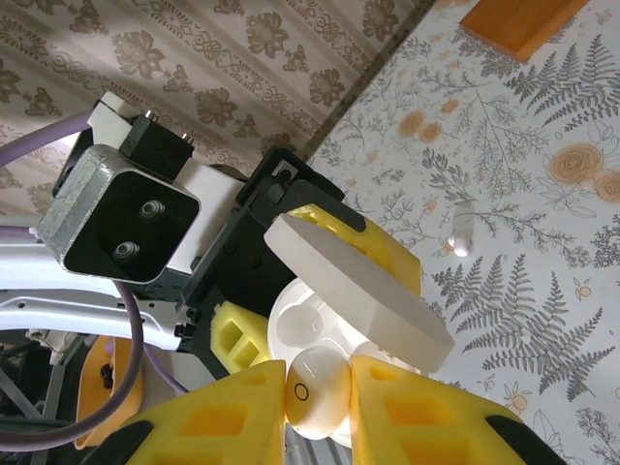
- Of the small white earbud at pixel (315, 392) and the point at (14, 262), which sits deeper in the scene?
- The point at (14, 262)
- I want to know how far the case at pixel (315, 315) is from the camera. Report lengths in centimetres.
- 12.7 centimeters
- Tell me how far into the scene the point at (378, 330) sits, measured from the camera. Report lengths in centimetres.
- 7.8 centimeters
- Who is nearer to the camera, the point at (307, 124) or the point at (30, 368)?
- The point at (307, 124)
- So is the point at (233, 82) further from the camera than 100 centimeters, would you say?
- No
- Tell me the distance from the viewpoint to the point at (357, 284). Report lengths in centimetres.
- 8.0 centimeters
